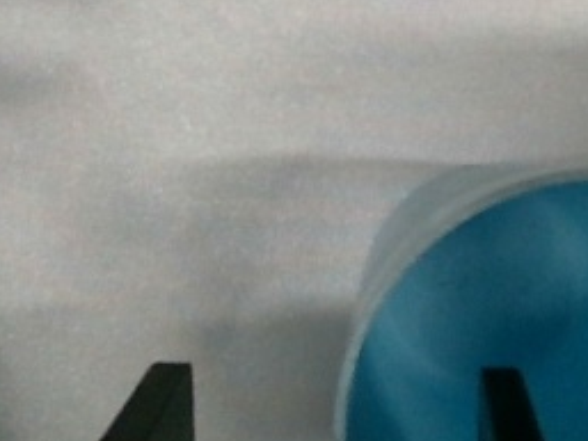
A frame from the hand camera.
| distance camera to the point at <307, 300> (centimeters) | 21.2 |
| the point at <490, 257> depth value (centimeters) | 20.6 |
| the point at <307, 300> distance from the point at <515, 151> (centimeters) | 6.0 |
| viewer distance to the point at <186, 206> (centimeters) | 21.0 |
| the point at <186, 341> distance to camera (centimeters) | 21.4 |
